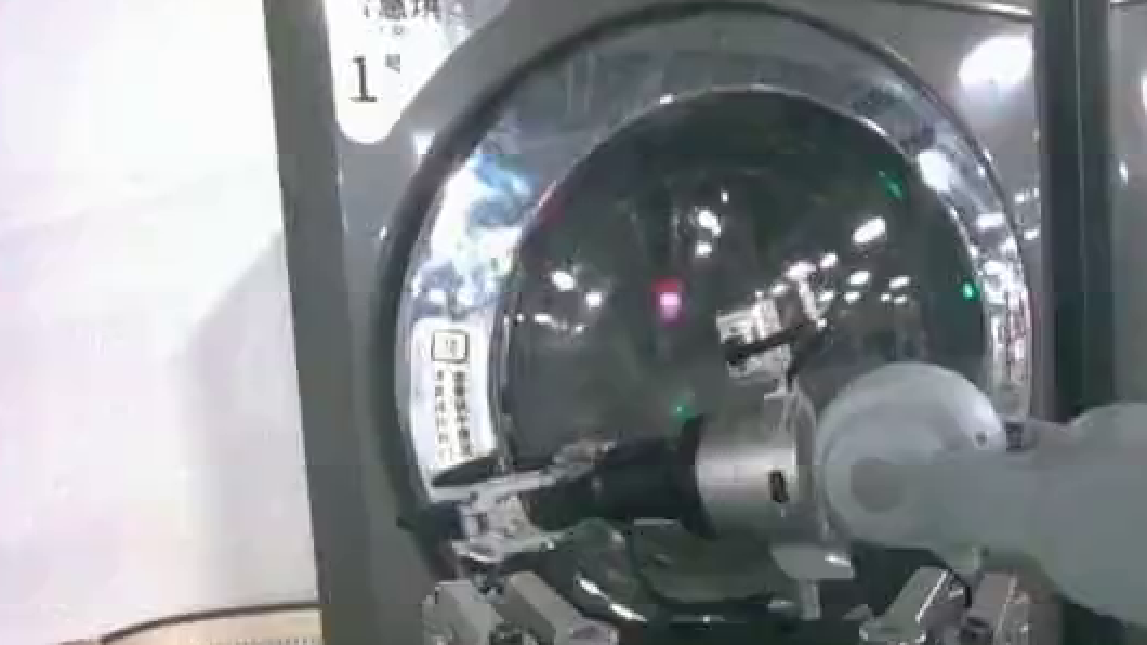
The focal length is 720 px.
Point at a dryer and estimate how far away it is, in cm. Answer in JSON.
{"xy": [661, 169], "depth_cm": 57.0}
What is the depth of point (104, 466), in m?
1.146
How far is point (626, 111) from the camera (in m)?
0.543
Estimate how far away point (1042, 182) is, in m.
0.663
